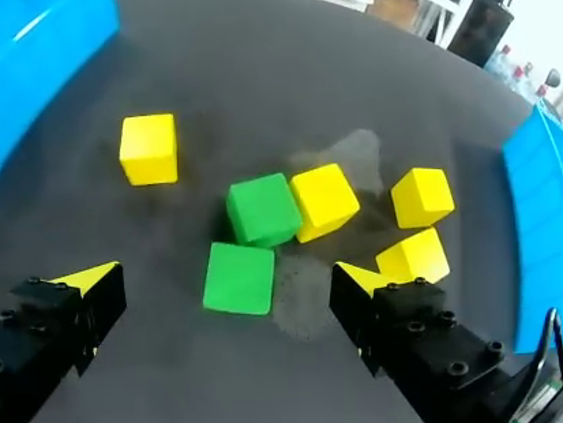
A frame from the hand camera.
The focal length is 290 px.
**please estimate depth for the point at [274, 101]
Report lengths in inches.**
8.0 inches

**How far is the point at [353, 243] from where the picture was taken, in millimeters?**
172 millimeters

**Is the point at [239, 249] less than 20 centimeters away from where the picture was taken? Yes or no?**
yes

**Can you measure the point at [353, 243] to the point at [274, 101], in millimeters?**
117 millimeters

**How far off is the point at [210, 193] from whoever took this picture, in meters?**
0.166 meters

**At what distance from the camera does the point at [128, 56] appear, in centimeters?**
19.8 centimeters

